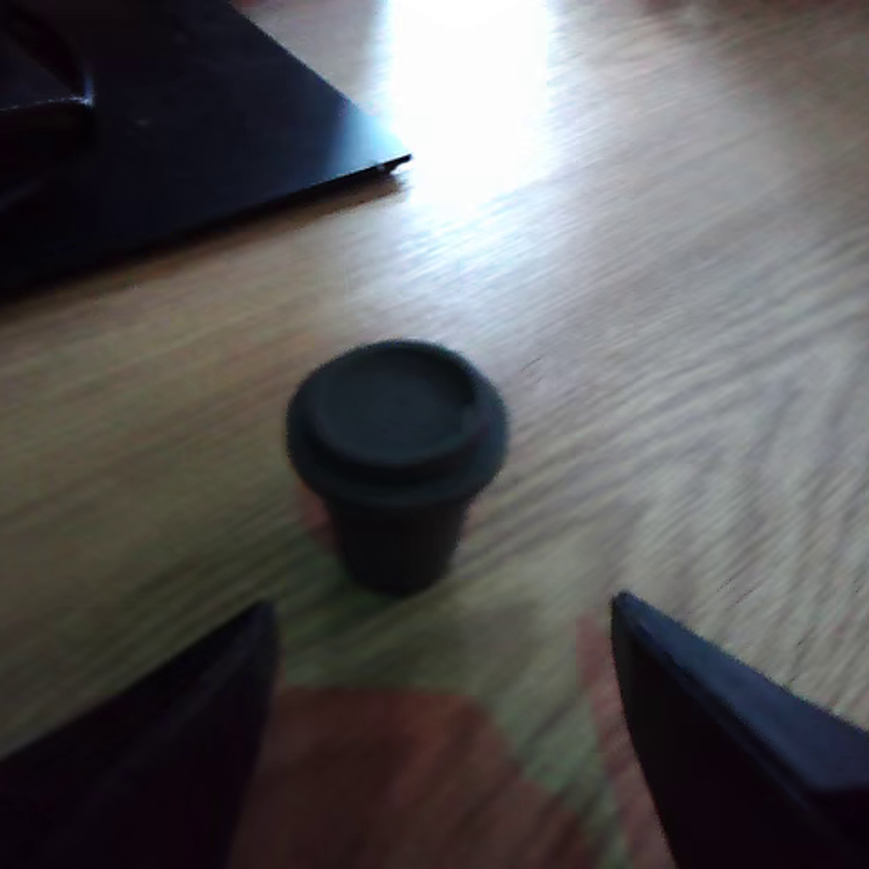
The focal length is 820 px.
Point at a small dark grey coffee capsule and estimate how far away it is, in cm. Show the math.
Pixel: (397, 455)
Endpoints: (320, 503), (505, 410)
Size in the image = sqrt((505 - 320)^2 + (503 - 410)^2) = 207 px
Physical size: about 3.3 cm
Depth = focal length * physical size / size in the image = 820 * 3.3 / 207 = 13.1 cm
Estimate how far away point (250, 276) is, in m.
0.22
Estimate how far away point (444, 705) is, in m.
0.14
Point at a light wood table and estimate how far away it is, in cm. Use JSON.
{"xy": [728, 326], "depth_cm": 21.0}
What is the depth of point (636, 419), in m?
0.19
